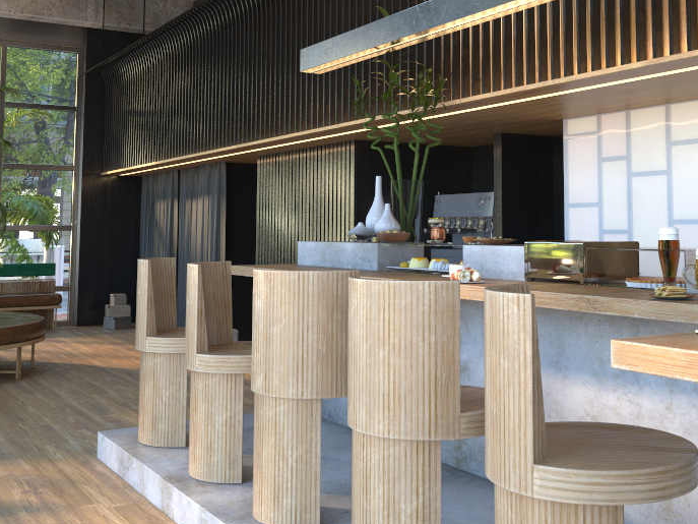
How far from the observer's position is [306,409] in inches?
140

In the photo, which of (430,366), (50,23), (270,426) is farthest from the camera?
(50,23)

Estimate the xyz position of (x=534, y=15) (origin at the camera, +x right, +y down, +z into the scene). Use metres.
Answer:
(1.02, -1.34, 4.78)

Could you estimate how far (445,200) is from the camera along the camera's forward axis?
763 centimetres

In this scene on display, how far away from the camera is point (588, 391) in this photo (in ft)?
11.9

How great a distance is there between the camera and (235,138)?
847 centimetres

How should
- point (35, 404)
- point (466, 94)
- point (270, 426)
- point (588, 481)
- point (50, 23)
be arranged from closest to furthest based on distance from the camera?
point (588, 481), point (270, 426), point (466, 94), point (35, 404), point (50, 23)

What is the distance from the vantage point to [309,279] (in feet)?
11.5

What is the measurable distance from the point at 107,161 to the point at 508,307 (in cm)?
1102

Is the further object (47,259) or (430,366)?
(47,259)

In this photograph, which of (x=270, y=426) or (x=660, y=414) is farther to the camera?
(x=270, y=426)

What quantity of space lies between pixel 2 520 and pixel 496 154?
4236mm

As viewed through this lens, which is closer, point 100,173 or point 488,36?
point 488,36

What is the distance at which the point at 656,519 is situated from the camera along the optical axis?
333 cm

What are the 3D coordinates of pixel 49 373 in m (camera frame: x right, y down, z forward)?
(-2.65, 0.97, 8.50)

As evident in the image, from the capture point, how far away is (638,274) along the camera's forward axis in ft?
11.0

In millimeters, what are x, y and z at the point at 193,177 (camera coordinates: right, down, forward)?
(-1851, -1017, 10939)

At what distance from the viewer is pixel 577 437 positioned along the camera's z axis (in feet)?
8.12

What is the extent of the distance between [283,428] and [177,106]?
22.9 ft

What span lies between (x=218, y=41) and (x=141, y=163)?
8.97 feet

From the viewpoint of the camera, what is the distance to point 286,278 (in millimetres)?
3542

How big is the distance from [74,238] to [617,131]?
8.93m

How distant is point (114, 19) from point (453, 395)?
10.4m
